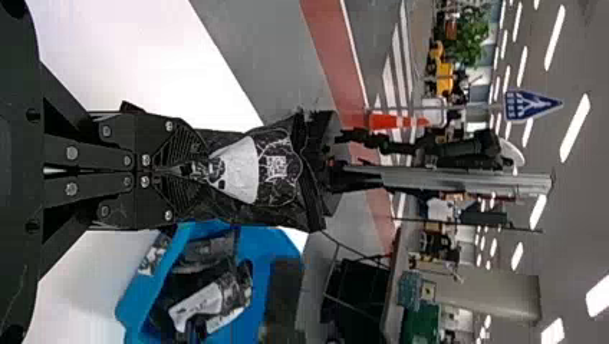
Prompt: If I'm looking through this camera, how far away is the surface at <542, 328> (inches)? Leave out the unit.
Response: 201.6

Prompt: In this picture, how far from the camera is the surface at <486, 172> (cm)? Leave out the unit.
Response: 171.7

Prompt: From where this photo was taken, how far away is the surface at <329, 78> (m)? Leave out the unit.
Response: 2.892

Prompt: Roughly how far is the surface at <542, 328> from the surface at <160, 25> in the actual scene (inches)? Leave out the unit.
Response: 271.0

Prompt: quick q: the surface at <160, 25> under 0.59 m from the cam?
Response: Yes

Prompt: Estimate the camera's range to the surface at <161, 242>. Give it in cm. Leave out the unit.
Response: 39.5

